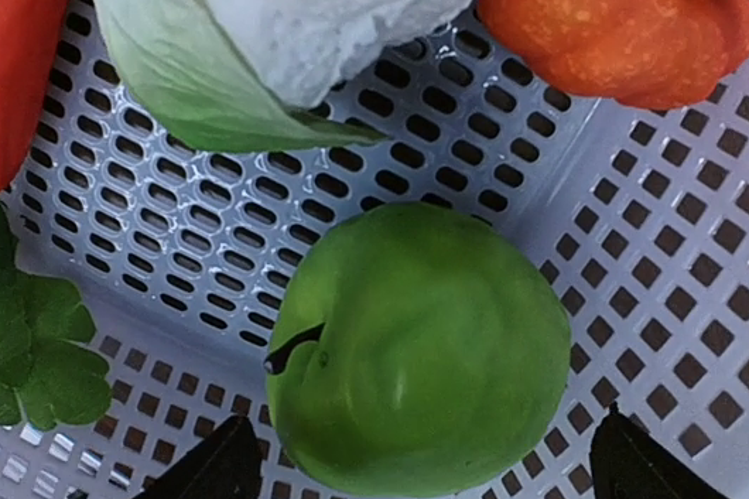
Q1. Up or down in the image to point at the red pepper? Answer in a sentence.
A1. In my own camera frame, to point at the red pepper I have to go up.

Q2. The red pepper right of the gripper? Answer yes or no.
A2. No.

